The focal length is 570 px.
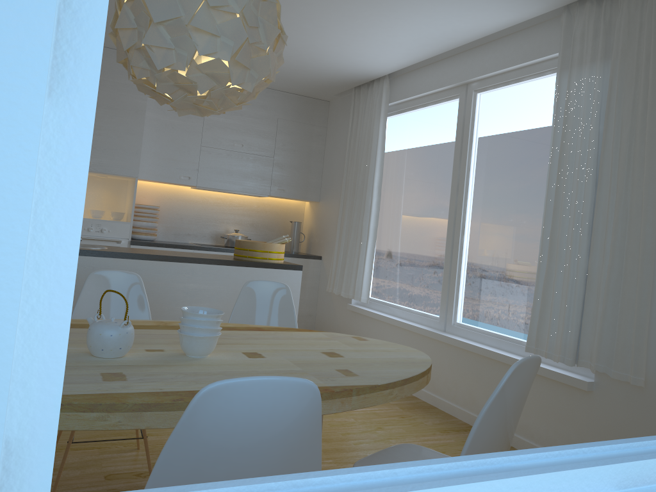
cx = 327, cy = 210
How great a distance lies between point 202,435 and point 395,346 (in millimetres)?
1552

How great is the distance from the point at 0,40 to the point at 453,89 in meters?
4.48

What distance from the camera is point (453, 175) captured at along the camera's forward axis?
14.5 ft

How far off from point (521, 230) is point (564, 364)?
0.90 meters

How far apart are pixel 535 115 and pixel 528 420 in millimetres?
1941

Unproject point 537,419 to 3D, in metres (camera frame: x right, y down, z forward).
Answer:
(1.25, 1.25, 3.38)

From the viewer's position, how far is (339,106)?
621 centimetres

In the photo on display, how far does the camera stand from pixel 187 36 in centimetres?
184

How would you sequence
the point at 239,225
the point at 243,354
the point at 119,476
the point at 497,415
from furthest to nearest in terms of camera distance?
the point at 239,225
the point at 119,476
the point at 243,354
the point at 497,415

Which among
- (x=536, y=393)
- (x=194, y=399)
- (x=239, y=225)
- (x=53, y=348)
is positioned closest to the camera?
(x=53, y=348)

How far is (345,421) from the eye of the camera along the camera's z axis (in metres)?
3.68

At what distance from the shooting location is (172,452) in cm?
109

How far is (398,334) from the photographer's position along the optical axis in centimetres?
475

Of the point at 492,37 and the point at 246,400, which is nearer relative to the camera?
the point at 246,400

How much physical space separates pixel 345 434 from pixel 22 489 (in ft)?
11.0

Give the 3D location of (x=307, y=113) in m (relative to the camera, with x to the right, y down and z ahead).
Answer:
(-0.23, -1.08, 6.34)

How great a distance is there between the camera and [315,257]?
617 centimetres

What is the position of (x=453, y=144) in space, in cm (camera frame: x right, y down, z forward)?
(100, -52, 452)

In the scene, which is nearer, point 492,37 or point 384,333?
point 492,37

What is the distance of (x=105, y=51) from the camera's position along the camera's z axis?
5.21m

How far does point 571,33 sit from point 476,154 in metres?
1.12

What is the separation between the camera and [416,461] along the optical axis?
0.52 meters
